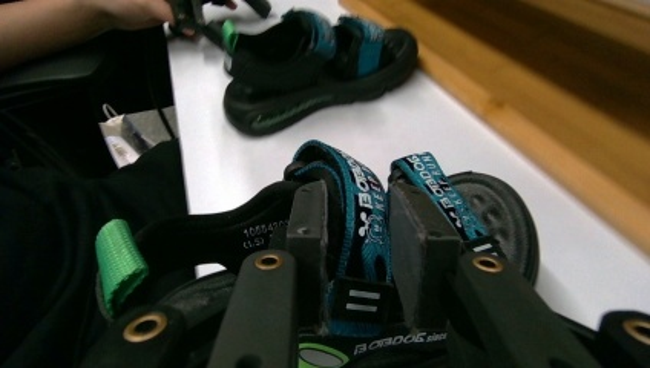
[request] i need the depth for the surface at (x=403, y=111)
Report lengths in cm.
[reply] The camera is 30.0 cm from the surface at (x=403, y=111).
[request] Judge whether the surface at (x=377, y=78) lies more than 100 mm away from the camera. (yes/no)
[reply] Yes.
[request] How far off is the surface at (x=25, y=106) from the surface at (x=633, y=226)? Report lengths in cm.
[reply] About 65.3 cm, straight-line.
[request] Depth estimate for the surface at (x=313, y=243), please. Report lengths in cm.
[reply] 7.3 cm.
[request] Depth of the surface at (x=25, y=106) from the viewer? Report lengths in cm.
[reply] I'd say 45.0 cm.
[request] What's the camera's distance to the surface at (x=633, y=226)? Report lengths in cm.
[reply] It's roughly 19.0 cm from the lens.
